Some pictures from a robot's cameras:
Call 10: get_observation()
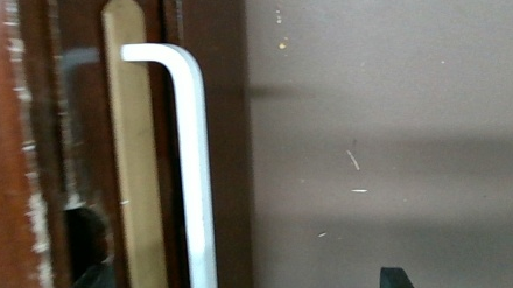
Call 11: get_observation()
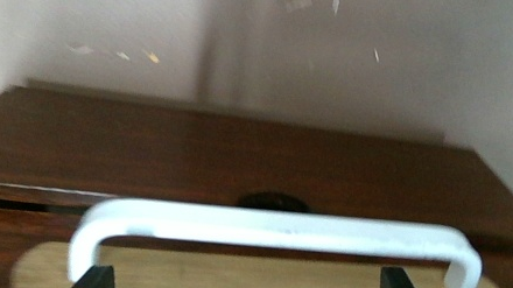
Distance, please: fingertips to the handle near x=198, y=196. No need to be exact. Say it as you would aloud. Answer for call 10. Forty-five millimetres
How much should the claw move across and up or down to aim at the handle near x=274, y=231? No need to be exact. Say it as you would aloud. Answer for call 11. Right ten millimetres and up sixteen millimetres
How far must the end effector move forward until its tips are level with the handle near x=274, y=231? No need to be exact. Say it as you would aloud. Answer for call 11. Six millimetres
